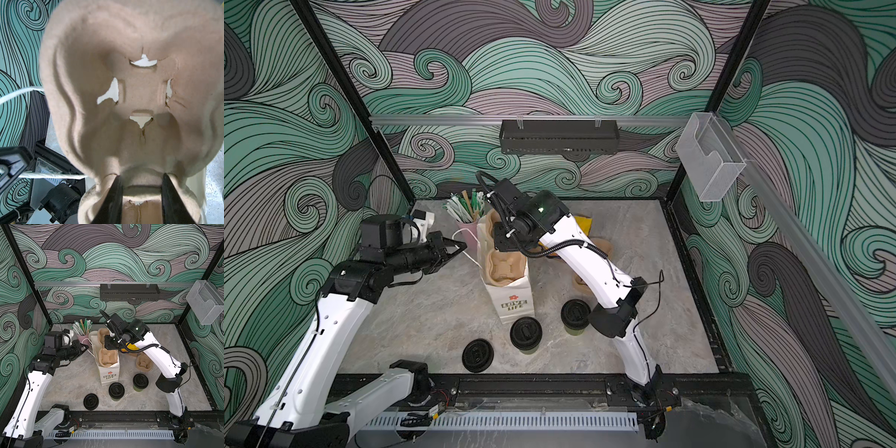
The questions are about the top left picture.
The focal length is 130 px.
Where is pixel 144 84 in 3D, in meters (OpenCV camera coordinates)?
(0.025, -0.020, 0.093)

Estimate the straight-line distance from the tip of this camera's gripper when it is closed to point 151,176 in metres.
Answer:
0.012

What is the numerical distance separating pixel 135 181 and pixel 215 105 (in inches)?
2.75

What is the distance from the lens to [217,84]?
2.21 inches

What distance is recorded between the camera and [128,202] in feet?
0.312

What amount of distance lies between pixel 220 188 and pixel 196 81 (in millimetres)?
378

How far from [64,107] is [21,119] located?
24.06 inches

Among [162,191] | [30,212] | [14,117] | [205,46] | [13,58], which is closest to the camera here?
[205,46]

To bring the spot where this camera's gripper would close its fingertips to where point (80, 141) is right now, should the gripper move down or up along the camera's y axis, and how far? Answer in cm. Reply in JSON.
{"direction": "up", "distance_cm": 3.3}

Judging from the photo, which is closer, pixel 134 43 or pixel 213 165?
pixel 134 43

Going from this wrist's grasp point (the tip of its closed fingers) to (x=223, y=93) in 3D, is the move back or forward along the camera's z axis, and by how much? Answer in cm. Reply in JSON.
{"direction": "back", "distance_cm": 3.7}

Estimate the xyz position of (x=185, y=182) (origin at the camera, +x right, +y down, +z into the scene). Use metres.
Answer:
(0.051, 0.047, 0.081)

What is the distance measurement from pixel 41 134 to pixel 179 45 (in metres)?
0.720

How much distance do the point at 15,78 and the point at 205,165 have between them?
62.5cm

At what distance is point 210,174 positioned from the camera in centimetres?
29.1

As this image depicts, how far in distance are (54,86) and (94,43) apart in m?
0.028

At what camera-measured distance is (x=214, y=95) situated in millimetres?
58

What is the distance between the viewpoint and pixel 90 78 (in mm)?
77

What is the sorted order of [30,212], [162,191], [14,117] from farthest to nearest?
[30,212] > [14,117] > [162,191]

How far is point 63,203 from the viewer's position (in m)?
0.395

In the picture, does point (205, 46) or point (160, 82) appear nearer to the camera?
point (205, 46)

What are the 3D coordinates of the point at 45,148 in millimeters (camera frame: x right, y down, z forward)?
(-269, 141, 606)

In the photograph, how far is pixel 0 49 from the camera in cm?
48.5

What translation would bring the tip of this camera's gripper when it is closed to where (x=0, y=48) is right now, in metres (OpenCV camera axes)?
(-0.364, -0.236, 0.391)

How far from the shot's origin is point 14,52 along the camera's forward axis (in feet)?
1.679

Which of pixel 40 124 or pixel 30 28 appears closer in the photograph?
pixel 30 28

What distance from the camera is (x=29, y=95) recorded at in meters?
0.589
